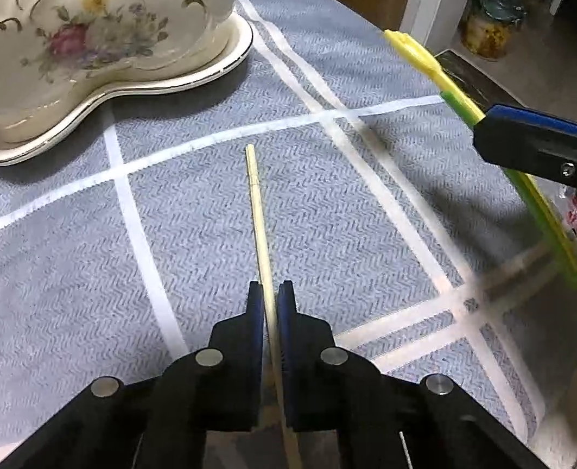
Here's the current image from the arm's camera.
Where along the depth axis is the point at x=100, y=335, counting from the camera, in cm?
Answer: The point at x=100, y=335 has a depth from the camera of 11.7 centimeters.
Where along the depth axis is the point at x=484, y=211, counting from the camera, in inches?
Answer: The distance between the lens and the point at x=484, y=211 is 6.2 inches.
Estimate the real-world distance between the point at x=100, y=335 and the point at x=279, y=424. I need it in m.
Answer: Straight-line distance, the point at x=100, y=335 to the point at x=279, y=424: 0.079 meters.
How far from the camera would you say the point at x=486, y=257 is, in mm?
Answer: The point at x=486, y=257 sits 146 millimeters from the camera.
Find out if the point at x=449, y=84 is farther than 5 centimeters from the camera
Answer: yes
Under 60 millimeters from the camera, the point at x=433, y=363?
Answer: no
